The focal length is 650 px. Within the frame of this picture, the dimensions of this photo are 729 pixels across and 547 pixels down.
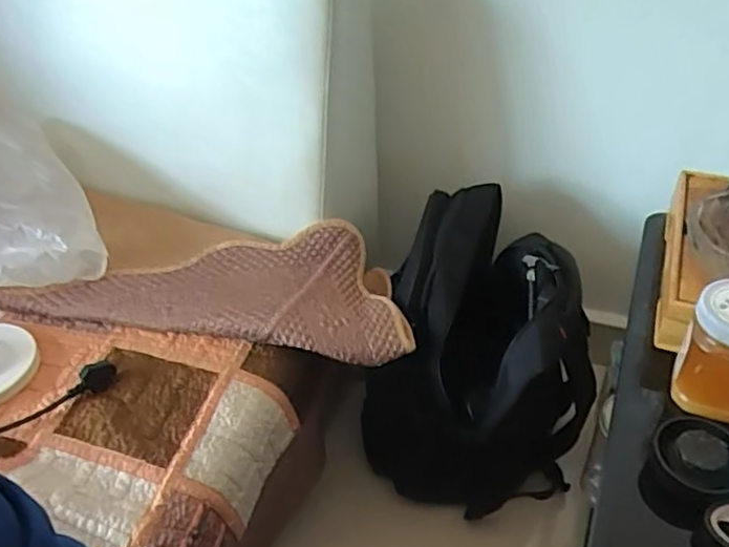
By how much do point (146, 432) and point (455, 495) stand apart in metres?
0.465

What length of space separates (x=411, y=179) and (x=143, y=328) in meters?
0.678

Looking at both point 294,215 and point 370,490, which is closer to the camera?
point 294,215

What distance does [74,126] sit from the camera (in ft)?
2.830

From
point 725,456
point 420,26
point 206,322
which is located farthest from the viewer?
point 420,26

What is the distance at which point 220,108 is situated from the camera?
81.0 centimetres

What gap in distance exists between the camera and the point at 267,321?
2.418ft

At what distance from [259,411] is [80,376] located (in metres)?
0.189

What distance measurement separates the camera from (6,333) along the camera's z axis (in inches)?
28.66

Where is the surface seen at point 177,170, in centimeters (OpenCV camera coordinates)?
(-24.6, -13.5, 87.3)

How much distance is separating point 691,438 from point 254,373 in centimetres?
44.3

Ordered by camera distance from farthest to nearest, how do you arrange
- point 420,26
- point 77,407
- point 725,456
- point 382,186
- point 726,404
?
point 382,186 → point 420,26 → point 77,407 → point 726,404 → point 725,456

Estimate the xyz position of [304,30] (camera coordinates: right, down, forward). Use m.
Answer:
(-0.064, -0.261, 0.711)

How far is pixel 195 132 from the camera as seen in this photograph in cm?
83.9

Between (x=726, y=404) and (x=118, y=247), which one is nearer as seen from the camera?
(x=726, y=404)

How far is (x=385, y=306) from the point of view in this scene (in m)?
0.793

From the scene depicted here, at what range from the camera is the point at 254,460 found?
685 mm

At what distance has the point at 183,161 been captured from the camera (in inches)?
33.95

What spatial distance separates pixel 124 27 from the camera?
2.544 ft

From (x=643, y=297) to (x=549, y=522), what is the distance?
424 millimetres

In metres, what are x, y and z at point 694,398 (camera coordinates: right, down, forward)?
(0.290, 0.110, 0.557)

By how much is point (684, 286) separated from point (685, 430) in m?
0.144
